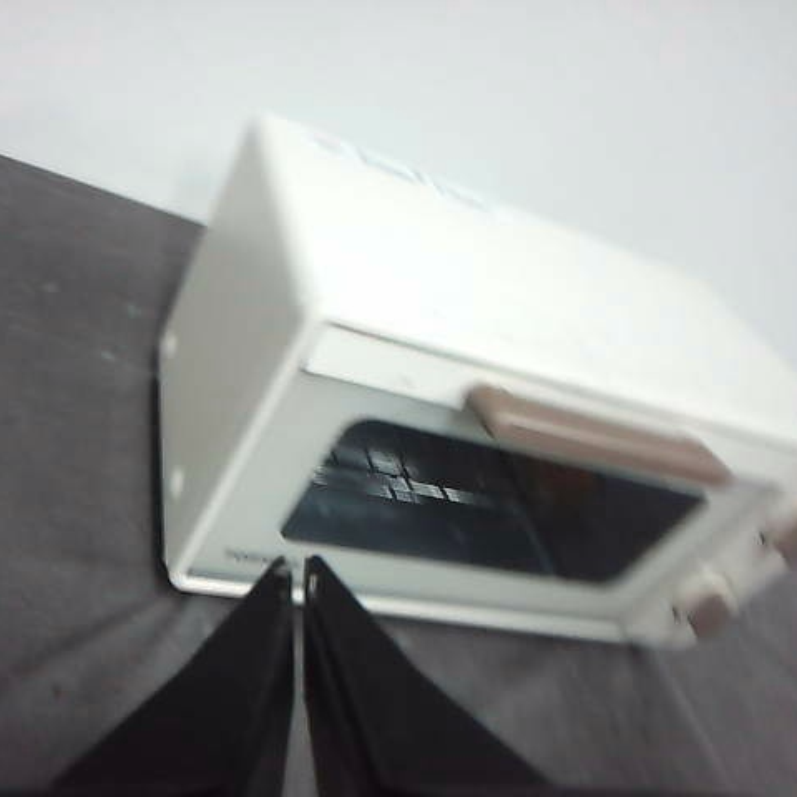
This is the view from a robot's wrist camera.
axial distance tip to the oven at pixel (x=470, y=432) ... 19 centimeters
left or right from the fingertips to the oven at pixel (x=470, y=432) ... right
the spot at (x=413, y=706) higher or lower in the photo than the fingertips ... lower
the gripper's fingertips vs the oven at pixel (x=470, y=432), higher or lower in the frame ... lower
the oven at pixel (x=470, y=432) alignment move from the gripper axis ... right by 8 centimeters and down by 6 centimeters
